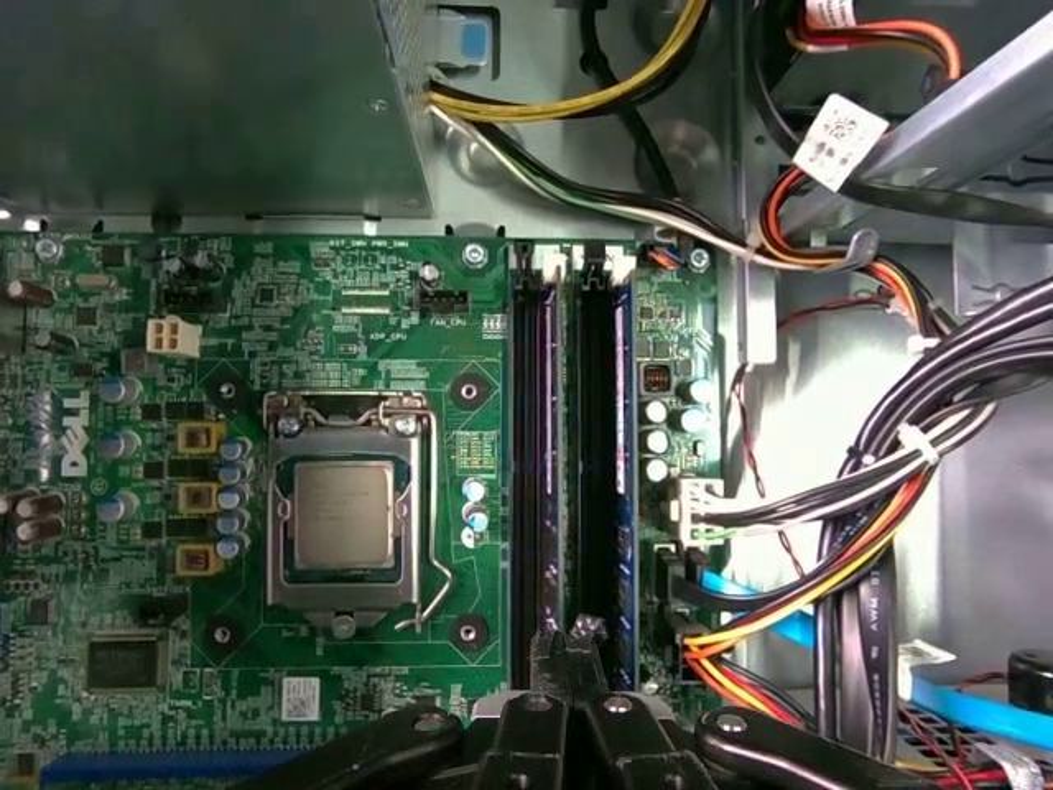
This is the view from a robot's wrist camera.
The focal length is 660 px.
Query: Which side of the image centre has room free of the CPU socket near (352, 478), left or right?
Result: Right.
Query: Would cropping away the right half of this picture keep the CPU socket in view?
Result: Yes.
